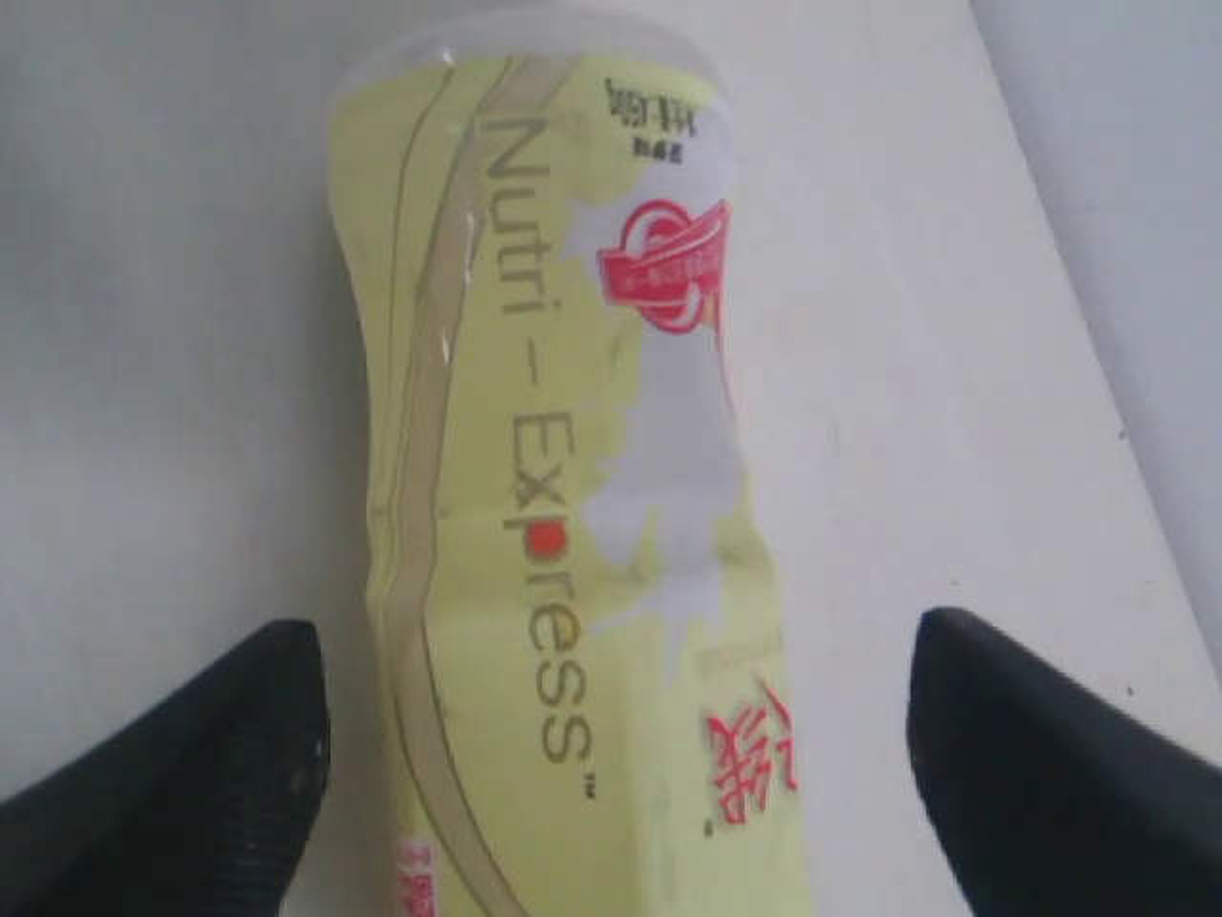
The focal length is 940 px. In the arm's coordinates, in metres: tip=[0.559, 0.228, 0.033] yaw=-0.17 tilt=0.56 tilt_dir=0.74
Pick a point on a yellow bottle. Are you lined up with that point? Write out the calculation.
Yellow bottle: pixel (556, 480)
Where the gripper would land: (620, 685)
Error right in the picture: about -0.008 m
Error up in the picture: about 0.026 m
Picture right, in the arm's axes = (cos(yaw), sin(yaw)) = (cos(-0.17), sin(-0.17)) = (0.986, -0.169)
Picture up, in the arm's axes = (-sin(yaw), cos(yaw)) = (0.169, 0.986)
Move = error right * picture right + error up * picture up = -0.008 * (0.986, -0.169) + 0.026 * (0.169, 0.986) = (-0.003, 0.027) m
Goal = tip + move = (0.559, 0.228) + (-0.003, 0.027) = (0.556, 0.255) m
Length of the move = sqrt((-0.003)^2 + 0.027^2) = 0.027 m
Lined up (within 0.02 m)? 0.027 >= 0.02, so no
